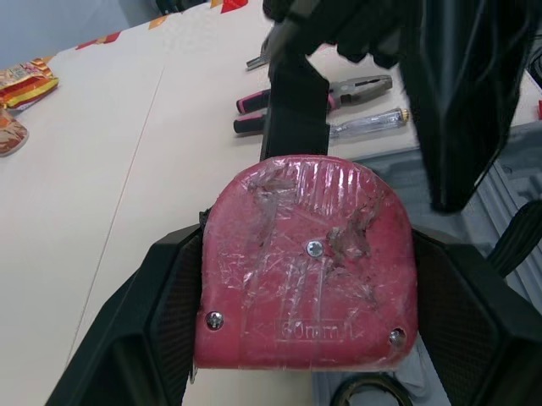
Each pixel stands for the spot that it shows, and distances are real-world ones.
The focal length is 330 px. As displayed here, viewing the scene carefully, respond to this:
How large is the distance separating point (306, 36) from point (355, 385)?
16.6 cm

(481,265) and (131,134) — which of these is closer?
(481,265)

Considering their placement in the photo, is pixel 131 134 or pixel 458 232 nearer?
pixel 458 232

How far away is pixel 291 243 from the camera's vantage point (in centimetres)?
8.6

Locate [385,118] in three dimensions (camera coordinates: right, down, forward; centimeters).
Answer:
(9.4, -7.3, 28.0)

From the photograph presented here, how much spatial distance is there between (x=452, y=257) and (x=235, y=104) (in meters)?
0.320

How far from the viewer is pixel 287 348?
7.8 centimetres

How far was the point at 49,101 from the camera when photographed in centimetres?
50.5

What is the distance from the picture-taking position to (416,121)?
6.8cm

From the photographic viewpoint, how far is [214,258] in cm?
8.5

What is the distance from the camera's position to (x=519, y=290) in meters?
0.171

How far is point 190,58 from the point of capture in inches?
17.89

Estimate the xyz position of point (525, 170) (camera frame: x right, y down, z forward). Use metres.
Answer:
(0.163, -0.023, 0.214)

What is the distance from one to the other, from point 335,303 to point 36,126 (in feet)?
1.794

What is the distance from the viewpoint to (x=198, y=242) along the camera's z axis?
9.0cm

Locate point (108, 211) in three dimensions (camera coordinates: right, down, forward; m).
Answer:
(-0.160, 0.006, 0.318)

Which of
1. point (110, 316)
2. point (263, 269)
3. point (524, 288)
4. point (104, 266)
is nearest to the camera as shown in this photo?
point (110, 316)

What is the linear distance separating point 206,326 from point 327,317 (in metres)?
0.029

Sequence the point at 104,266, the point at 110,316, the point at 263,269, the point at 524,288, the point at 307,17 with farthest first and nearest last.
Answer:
the point at 104,266 > the point at 524,288 > the point at 307,17 > the point at 263,269 > the point at 110,316

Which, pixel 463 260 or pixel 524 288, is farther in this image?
pixel 524 288

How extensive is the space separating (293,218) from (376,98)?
9.92 inches

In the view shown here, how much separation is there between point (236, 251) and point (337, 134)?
22.3 centimetres

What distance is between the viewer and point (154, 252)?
79 millimetres
